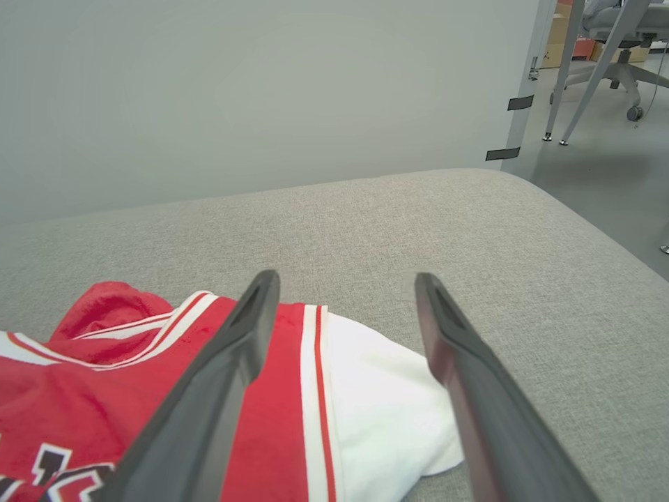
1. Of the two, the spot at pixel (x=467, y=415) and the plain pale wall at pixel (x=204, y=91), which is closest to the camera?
The spot at pixel (x=467, y=415).
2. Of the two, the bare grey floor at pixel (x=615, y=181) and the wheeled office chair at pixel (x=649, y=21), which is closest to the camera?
The bare grey floor.
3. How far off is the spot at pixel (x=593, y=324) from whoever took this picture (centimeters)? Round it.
Roughly 23 centimeters.
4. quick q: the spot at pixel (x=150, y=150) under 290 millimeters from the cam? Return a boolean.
False
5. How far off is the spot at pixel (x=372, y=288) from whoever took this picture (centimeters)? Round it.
Roughly 26 centimeters.
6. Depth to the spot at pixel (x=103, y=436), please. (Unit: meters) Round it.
Roughly 0.14 meters.
